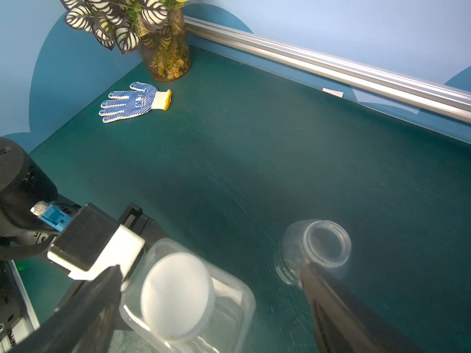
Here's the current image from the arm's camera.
the round bottle at (321, 247) L/R	right
viewer distance to the round bottle at (321, 247) (meters)	0.195
